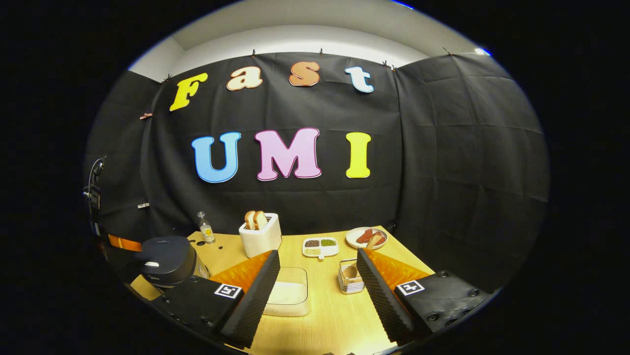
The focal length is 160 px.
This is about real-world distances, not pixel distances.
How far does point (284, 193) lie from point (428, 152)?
38.65 inches

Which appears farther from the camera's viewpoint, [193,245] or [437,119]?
[437,119]

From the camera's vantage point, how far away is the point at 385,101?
1.003m

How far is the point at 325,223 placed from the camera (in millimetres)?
931

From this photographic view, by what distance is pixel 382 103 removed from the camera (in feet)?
3.273

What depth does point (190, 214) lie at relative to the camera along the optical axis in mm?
695

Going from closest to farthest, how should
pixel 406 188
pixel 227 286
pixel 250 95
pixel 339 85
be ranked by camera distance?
1. pixel 227 286
2. pixel 250 95
3. pixel 339 85
4. pixel 406 188

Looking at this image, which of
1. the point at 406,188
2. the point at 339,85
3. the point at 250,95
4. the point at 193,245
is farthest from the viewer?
the point at 406,188

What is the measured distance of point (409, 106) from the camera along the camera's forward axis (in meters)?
0.941

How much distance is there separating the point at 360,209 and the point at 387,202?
0.233 metres

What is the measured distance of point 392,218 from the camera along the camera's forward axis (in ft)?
3.507

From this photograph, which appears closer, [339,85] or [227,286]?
[227,286]

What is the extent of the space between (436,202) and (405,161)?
1.334 ft

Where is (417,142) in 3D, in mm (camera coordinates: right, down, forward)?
(728, -315, 924)

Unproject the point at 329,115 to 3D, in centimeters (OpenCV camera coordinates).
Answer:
(8.6, -45.4, 88.0)

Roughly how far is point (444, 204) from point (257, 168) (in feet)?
3.743

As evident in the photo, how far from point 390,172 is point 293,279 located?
94.9 centimetres

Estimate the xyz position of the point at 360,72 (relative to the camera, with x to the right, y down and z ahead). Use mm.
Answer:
(354, -980, 925)

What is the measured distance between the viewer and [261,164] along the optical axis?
795 mm

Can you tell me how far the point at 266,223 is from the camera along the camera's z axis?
0.605m

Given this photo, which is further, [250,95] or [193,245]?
[250,95]

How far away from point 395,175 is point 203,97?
4.650 ft

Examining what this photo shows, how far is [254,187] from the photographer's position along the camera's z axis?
801mm
